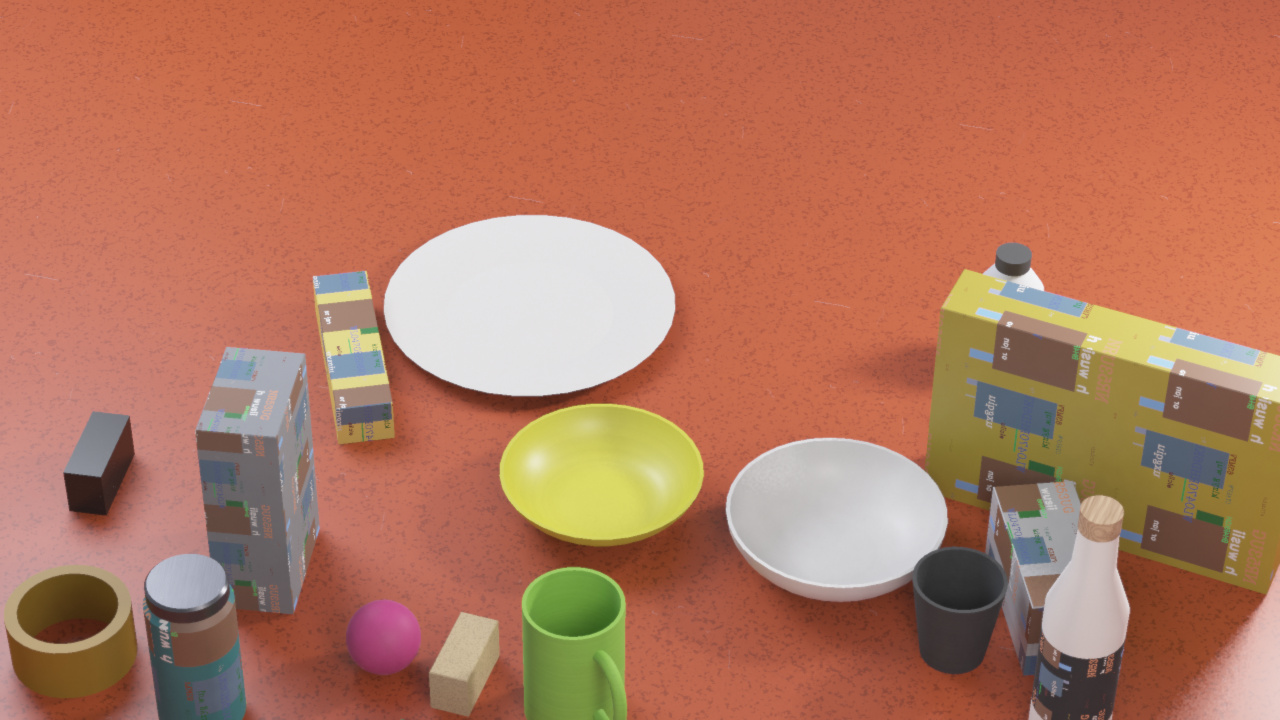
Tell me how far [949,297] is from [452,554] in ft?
1.455

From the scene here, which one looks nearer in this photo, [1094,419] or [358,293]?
[1094,419]

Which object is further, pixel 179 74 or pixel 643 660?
pixel 179 74

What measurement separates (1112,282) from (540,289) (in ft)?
1.681

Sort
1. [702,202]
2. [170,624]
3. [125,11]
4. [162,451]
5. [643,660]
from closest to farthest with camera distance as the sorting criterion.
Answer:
[170,624]
[643,660]
[162,451]
[702,202]
[125,11]

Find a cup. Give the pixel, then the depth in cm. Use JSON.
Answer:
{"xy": [957, 606], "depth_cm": 219.7}

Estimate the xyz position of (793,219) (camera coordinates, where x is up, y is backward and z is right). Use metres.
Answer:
(0.129, -2.620, 0.141)

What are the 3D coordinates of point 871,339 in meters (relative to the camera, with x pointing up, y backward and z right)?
(0.018, -2.486, 0.202)

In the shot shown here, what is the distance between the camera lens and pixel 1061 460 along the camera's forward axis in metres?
2.252

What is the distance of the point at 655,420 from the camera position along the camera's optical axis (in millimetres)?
2346

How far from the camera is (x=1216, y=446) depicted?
2177 millimetres

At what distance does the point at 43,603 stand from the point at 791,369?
2.199 feet

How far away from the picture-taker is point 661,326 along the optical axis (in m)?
2.472

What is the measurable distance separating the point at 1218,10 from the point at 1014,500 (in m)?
0.880

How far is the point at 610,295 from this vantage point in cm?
252.3

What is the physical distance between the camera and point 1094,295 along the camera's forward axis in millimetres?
2537

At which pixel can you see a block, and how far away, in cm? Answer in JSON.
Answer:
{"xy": [99, 463], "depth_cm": 228.7}

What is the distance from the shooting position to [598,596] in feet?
6.925

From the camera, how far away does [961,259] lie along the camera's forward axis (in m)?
2.576
